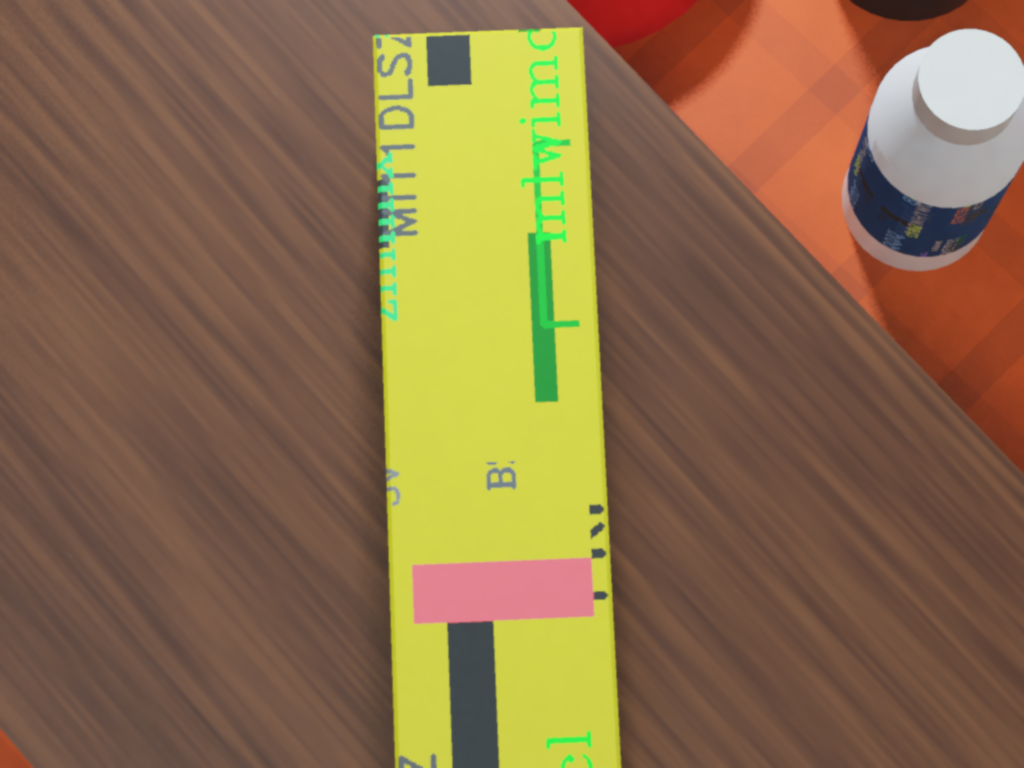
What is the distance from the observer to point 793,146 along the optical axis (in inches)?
33.39

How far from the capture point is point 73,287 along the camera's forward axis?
0.576m

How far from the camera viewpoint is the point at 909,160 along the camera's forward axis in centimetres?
76.3

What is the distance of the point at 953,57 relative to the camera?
74.2 cm

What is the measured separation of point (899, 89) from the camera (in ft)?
2.501

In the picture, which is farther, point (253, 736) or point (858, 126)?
point (858, 126)

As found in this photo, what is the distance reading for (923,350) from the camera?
831mm

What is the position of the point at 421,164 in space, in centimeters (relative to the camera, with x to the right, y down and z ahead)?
(-1.9, -4.5, 54.2)

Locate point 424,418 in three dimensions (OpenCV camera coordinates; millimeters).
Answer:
(-18, 7, 529)

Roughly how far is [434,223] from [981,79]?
10.04 inches

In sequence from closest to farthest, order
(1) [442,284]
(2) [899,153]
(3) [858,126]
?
(1) [442,284] < (2) [899,153] < (3) [858,126]

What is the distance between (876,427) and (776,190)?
0.935ft

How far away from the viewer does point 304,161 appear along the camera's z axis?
584 millimetres

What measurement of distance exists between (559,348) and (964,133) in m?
0.247

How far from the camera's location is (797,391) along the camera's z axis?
570mm

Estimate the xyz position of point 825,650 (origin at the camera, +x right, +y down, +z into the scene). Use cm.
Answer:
(6.6, 5.6, 55.6)

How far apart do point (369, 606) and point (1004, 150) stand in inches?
11.30

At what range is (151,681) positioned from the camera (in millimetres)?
554

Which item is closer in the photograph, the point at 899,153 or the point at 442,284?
the point at 442,284

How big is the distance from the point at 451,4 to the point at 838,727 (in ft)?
0.596

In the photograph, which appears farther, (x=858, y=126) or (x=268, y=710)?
(x=858, y=126)

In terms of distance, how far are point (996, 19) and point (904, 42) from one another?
31 millimetres

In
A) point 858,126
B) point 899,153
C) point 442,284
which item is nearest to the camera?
point 442,284
